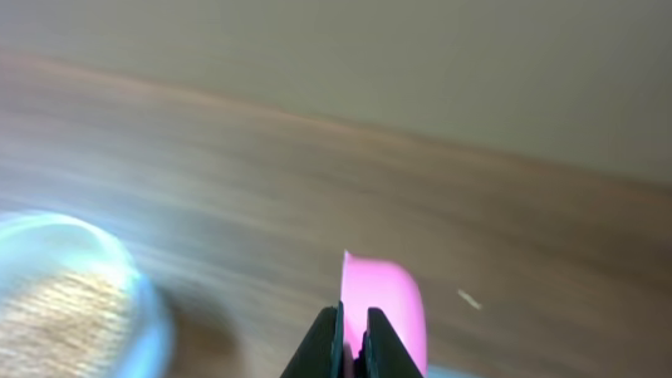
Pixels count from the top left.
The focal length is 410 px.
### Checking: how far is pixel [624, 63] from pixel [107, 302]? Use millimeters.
Roughly 503 mm

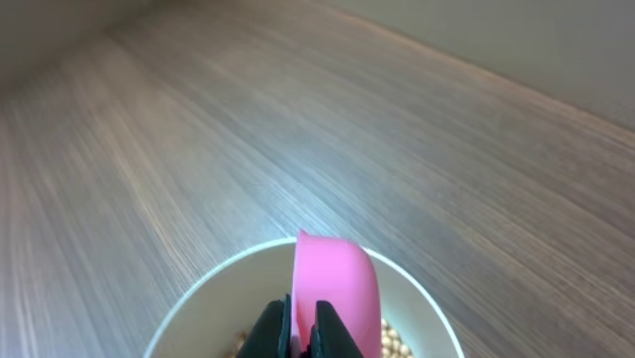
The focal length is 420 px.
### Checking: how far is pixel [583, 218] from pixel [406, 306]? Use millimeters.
Roughly 186 mm

